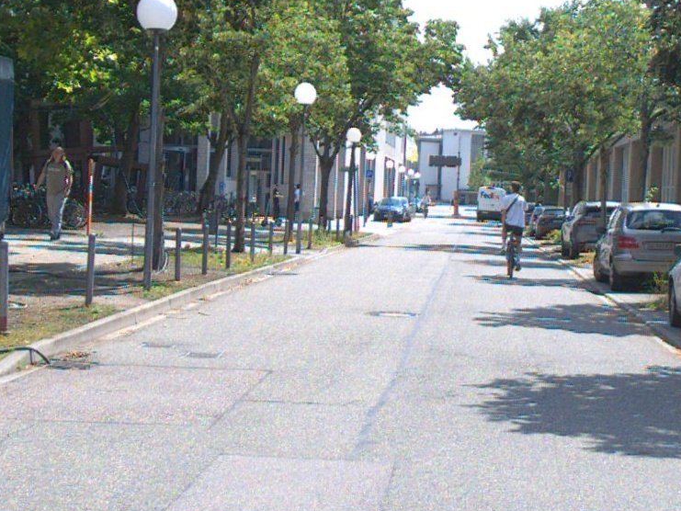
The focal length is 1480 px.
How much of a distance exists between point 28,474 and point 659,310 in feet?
52.7

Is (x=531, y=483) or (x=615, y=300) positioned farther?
(x=615, y=300)

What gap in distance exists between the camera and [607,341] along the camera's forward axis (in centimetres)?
1767

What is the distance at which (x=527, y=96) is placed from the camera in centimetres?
4735

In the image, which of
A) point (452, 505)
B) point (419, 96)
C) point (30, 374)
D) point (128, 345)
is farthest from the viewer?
point (419, 96)

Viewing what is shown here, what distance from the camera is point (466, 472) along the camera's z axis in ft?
29.0

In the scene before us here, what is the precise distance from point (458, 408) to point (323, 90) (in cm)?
3100

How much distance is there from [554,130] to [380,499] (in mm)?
41377

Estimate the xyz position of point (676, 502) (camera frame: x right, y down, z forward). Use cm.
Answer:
(181, 126, 804)

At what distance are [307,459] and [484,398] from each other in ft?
11.0

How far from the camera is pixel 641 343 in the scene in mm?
17710

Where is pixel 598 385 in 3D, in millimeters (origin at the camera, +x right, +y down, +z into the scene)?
(2320, 1112, 13386)

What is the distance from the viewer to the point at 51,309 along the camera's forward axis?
1697cm

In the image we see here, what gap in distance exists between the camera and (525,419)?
35.9ft

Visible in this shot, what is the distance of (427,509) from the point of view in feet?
25.2

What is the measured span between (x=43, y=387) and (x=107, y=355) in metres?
2.39

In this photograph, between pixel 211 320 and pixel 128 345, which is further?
pixel 211 320

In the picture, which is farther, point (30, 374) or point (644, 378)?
point (644, 378)

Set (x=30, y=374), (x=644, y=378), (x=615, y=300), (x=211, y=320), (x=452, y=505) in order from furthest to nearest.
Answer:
(x=615, y=300) > (x=211, y=320) > (x=644, y=378) > (x=30, y=374) > (x=452, y=505)

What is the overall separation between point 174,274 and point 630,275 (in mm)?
8795

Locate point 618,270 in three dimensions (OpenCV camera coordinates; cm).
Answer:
(524, 26, 2793)

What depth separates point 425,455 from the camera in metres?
9.45

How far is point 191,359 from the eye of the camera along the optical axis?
14.5 meters
